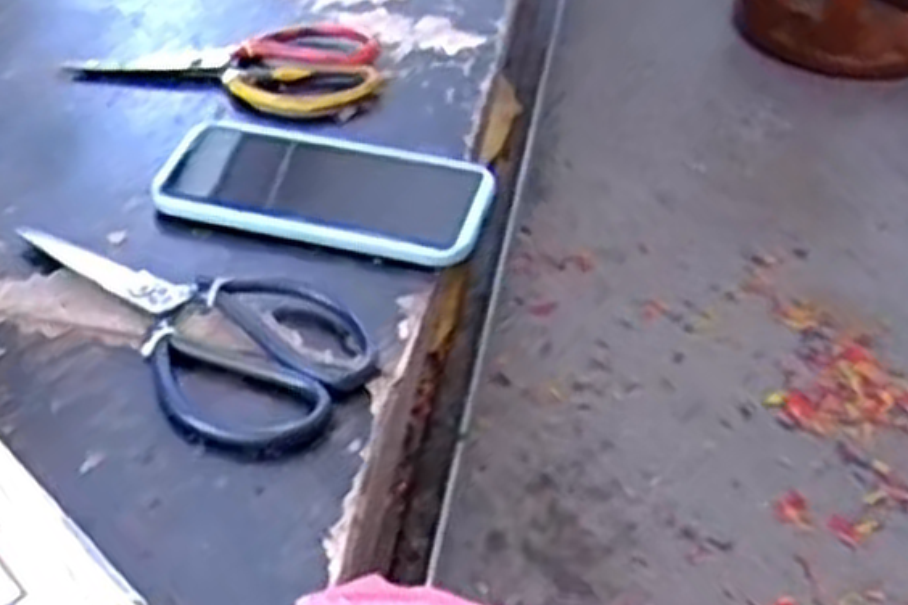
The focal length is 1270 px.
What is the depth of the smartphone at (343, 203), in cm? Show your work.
Edges: (167, 162), (485, 221)
Physical size across the view ≈ 17.1 cm
Apparent size = √((485 − 167)² + (221 − 162)²) = 323 px
Depth = focal length × physical size / apparent size = 1270 × 17.1 / 323 = 67.2 cm
